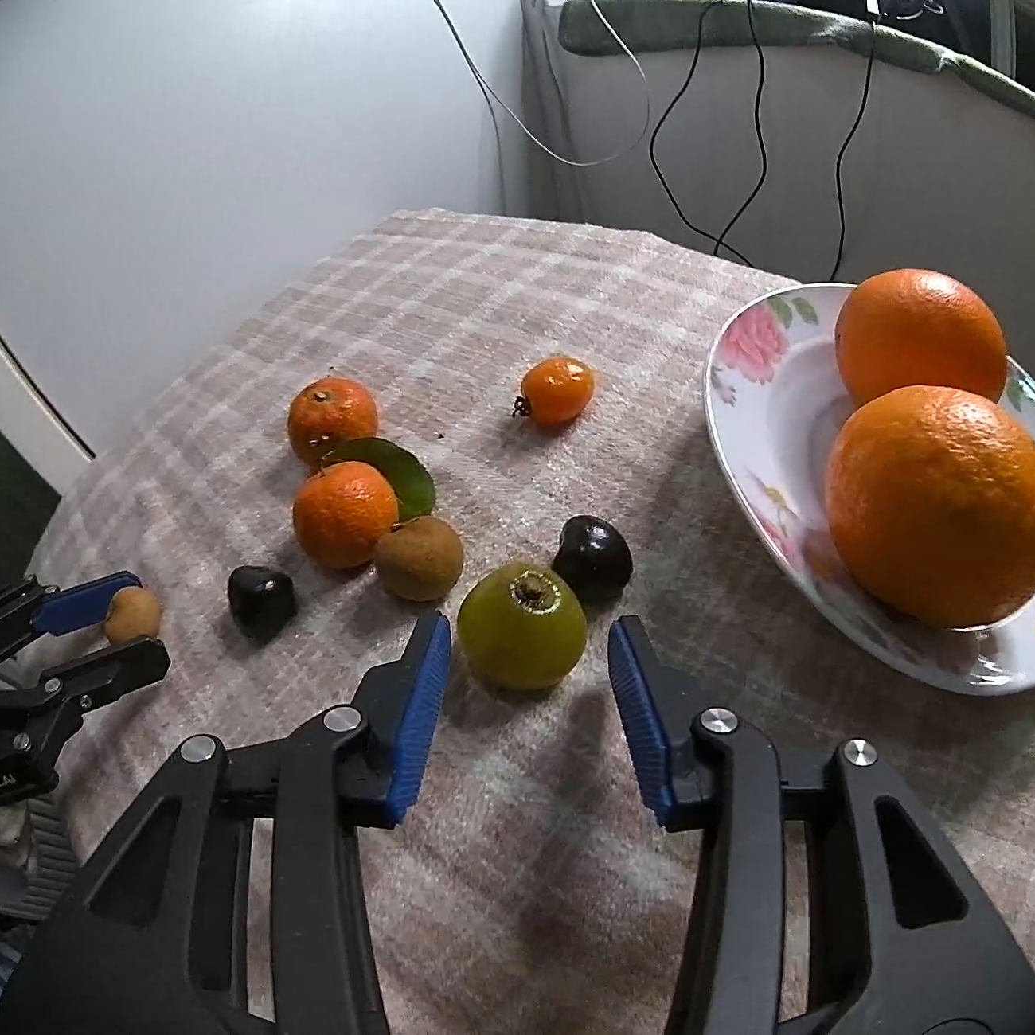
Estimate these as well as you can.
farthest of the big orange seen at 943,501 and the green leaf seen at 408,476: the green leaf
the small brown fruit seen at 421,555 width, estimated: 3 cm
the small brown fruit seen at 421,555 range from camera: 14 cm
